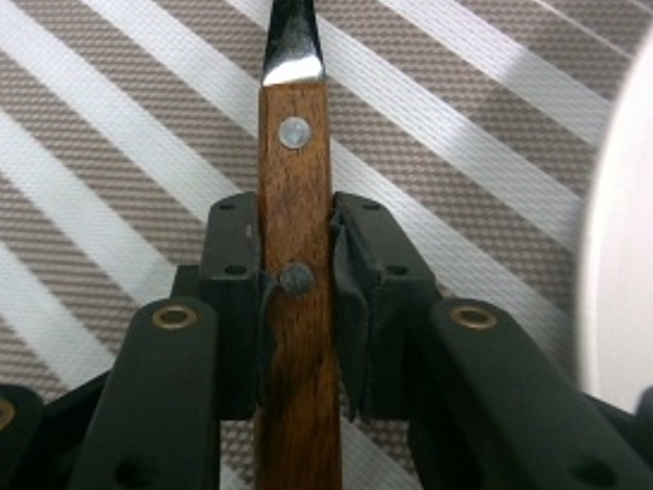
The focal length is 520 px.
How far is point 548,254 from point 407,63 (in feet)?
0.178

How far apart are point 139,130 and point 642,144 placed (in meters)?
0.100

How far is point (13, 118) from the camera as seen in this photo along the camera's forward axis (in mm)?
120

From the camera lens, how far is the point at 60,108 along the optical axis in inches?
4.76

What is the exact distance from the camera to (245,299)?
3.07 inches

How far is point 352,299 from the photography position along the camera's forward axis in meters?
0.085

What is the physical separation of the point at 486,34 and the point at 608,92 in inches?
1.19

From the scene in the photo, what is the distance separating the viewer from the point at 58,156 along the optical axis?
118 mm

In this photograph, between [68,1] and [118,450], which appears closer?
[118,450]

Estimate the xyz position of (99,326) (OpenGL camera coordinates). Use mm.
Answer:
(-50, -18, -108)

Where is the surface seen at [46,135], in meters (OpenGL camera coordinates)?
(-0.068, 0.027, -0.119)

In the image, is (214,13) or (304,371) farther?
(214,13)

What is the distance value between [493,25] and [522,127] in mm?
27

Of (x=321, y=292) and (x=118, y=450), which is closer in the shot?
(x=118, y=450)

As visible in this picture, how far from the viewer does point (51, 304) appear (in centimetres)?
10.9

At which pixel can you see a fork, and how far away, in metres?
(295, 285), 0.094 metres

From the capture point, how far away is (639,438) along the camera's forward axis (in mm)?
68

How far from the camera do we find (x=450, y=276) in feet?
0.374
